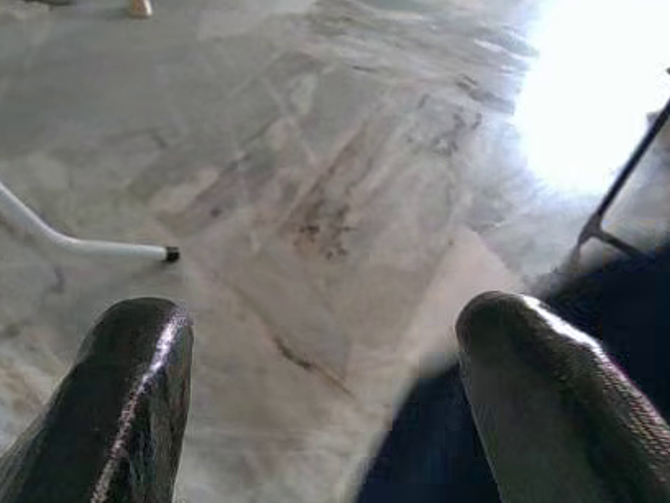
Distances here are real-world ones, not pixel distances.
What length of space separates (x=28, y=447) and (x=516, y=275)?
1216 mm

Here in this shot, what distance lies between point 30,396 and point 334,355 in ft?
1.45

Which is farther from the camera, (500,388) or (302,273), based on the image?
(302,273)

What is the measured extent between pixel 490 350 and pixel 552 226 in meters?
1.32

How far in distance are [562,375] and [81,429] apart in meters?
0.05

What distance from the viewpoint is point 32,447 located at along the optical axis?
64 millimetres

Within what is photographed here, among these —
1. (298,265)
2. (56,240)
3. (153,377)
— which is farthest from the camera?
(298,265)

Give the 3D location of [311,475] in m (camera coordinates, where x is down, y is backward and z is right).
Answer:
(0.301, -0.879, -0.032)

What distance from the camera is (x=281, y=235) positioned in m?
1.19

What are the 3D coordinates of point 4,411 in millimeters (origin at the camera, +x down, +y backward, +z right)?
(217, -864, -449)

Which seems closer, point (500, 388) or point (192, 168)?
point (500, 388)

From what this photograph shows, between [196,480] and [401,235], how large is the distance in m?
0.60

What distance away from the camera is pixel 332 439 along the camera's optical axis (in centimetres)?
92.0

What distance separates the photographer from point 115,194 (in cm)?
118.7

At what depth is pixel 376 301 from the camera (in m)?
1.11

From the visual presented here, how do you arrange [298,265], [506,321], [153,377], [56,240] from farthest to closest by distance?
[298,265], [56,240], [506,321], [153,377]

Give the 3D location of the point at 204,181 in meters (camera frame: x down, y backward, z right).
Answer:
(-0.130, -1.254, -0.247)

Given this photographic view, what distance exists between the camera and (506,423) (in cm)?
8.8

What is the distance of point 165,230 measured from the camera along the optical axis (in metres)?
1.14

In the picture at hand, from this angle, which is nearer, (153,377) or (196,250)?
(153,377)

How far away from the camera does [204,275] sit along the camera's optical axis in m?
1.09

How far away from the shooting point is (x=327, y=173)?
1338mm

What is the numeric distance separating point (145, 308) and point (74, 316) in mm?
974
